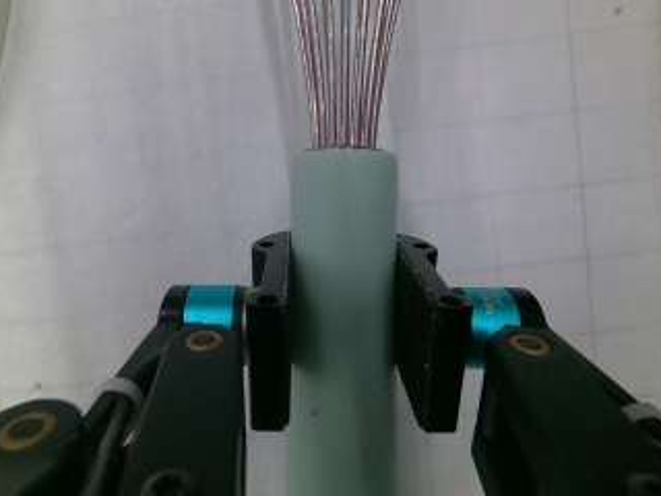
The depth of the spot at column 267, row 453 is 12.2 cm.
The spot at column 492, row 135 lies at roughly 12.1 cm from the camera.
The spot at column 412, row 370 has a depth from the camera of 7.7 cm.
